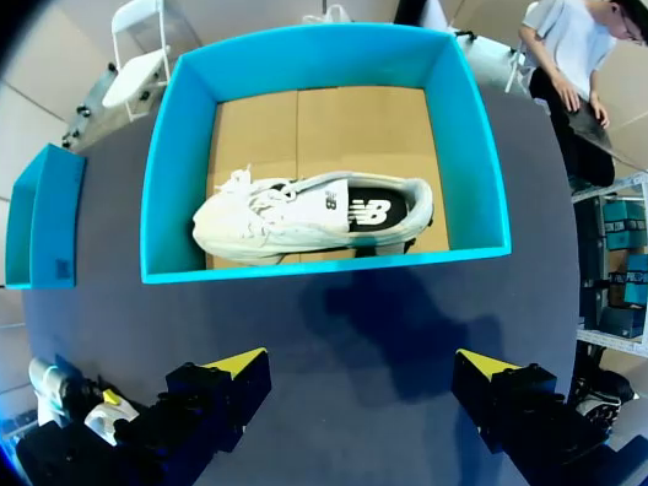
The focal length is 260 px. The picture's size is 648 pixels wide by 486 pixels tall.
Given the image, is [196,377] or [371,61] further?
[371,61]

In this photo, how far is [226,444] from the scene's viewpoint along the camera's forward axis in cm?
6.1

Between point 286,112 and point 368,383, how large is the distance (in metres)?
0.429

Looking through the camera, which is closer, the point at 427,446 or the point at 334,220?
the point at 334,220

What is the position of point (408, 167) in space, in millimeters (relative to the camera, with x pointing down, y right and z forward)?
(-112, 120, 353)

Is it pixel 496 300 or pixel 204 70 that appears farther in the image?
pixel 496 300

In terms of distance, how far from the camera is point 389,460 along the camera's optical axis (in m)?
0.311

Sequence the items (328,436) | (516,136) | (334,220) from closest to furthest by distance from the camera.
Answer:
(334,220), (328,436), (516,136)

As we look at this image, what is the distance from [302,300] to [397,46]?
0.378m

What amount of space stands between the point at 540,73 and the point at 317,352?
1.282 metres

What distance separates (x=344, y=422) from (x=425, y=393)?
0.437ft

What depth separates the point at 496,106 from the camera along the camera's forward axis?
1.190ft

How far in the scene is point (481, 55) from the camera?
1.211 m

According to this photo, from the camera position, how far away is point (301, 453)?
1.056 feet

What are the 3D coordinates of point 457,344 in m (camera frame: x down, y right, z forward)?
(0.151, 0.195, 0.327)

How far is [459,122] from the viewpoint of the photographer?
0.876 feet

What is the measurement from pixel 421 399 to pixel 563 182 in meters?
0.499

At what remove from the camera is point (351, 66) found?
32.1cm

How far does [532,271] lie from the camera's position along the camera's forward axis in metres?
0.329

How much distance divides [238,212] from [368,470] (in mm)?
451

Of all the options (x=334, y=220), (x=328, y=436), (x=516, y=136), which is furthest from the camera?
(x=516, y=136)

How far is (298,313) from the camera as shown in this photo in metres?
0.345

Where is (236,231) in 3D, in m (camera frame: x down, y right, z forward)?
(-0.014, -0.096, 0.272)
